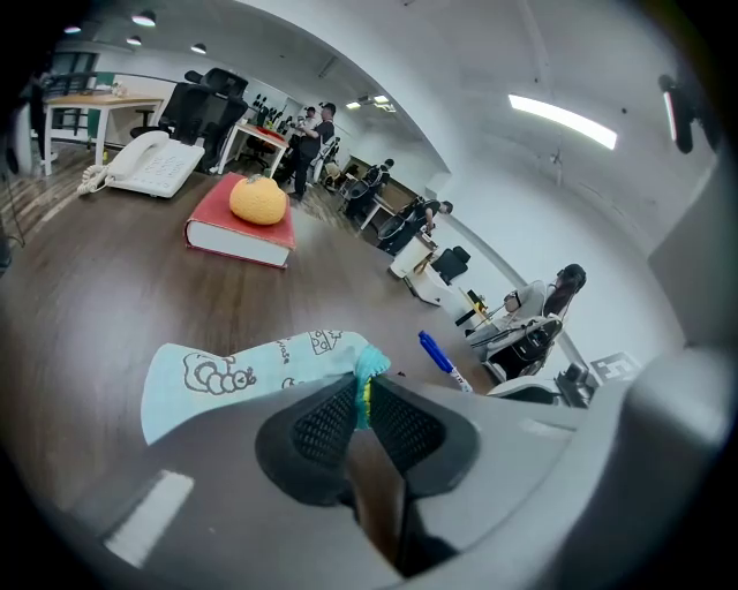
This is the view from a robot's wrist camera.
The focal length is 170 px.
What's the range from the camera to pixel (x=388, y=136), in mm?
4223 millimeters
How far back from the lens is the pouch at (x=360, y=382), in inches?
4.1 inches
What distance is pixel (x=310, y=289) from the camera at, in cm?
31.5 centimeters
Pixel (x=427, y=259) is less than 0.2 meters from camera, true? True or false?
false
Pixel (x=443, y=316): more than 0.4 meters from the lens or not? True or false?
true
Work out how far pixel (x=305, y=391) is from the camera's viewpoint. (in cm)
7.9 centimeters
